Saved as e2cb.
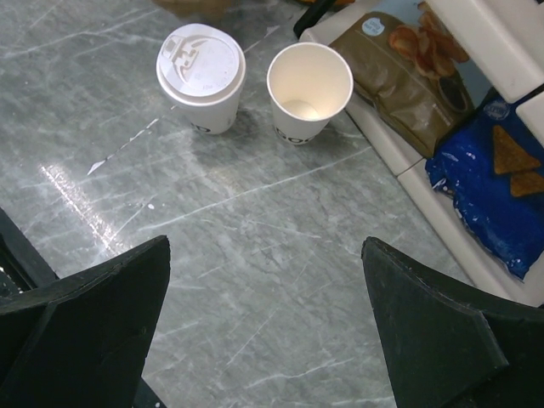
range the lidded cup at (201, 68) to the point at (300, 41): 18.7 cm.
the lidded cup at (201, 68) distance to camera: 32.8 cm.
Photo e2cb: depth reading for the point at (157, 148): 42.9 cm.
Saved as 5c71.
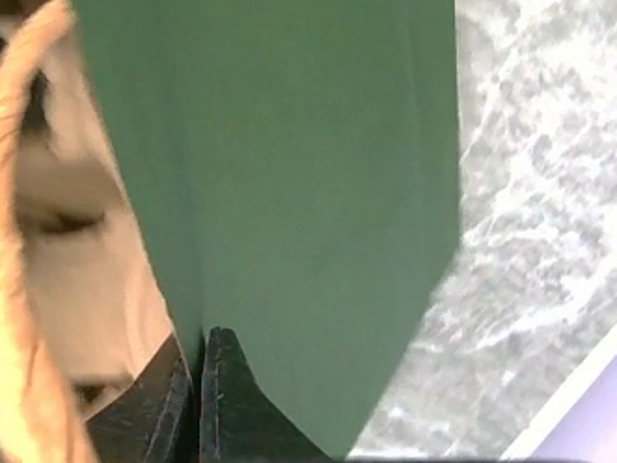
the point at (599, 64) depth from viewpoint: 44.7 cm.
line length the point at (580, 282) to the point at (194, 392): 40.7 cm.
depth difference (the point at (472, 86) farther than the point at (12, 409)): 36.6 cm.
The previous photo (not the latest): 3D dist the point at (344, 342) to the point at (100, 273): 36.6 cm.
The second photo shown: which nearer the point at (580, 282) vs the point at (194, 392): The point at (194, 392).
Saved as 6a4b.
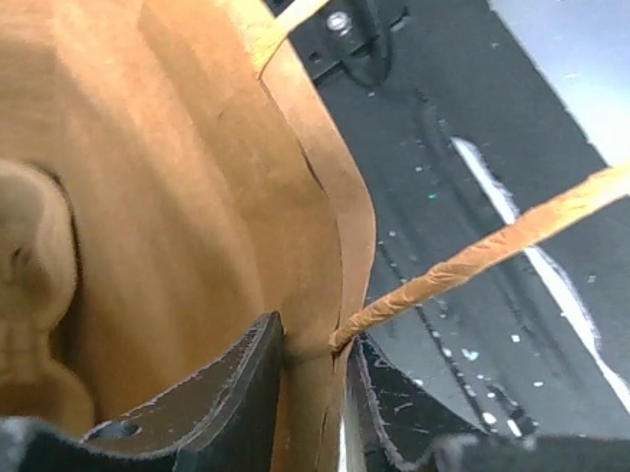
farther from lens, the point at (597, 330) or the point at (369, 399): The point at (597, 330).
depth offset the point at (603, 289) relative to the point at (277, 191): 10.5 cm.
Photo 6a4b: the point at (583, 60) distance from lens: 27.3 cm.
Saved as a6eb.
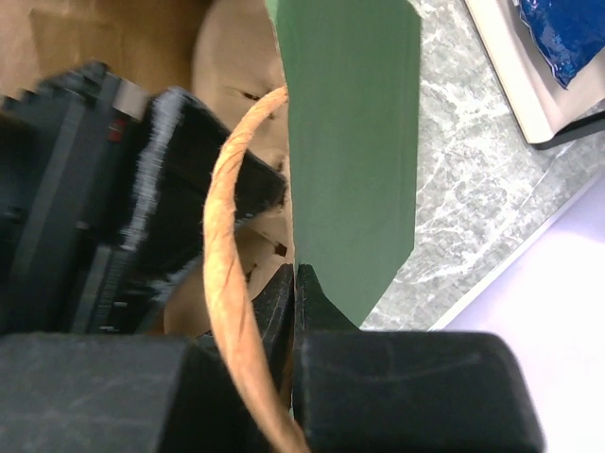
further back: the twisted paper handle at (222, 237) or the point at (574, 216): The point at (574, 216).
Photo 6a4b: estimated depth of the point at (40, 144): 26.1 cm.
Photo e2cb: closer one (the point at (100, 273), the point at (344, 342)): The point at (100, 273).
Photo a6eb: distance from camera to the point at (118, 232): 10.5 cm.
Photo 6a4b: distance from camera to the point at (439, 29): 29.4 cm.
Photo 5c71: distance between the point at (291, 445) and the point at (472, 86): 37.1 cm.
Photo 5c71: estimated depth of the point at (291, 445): 8.5 cm.
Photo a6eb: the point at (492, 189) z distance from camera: 44.6 cm.
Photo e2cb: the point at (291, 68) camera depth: 37.4 cm.
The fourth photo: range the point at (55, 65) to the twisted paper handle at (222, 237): 16.0 cm.
